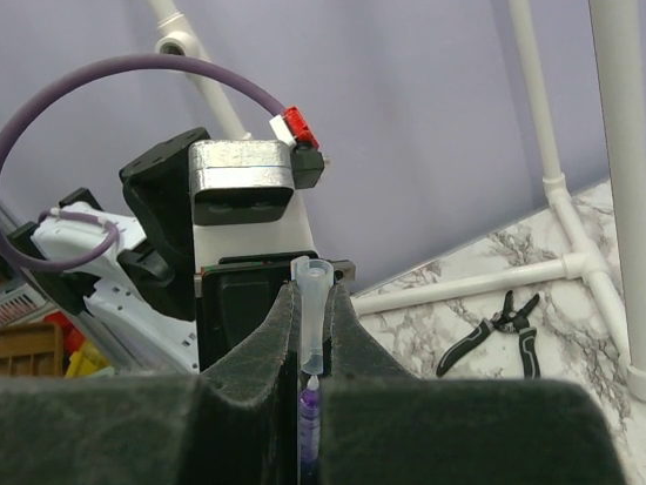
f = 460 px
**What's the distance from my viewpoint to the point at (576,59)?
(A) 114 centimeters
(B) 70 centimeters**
B

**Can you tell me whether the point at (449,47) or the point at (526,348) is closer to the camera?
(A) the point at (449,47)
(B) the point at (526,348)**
B

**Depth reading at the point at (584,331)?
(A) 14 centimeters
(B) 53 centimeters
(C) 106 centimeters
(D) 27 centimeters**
B

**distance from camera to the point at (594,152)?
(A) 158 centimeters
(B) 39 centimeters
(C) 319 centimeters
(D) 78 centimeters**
D

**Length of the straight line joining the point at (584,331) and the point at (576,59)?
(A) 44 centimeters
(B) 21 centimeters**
A

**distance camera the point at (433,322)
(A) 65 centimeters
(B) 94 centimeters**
A

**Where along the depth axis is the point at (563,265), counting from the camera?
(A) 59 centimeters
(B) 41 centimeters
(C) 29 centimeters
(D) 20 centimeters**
A

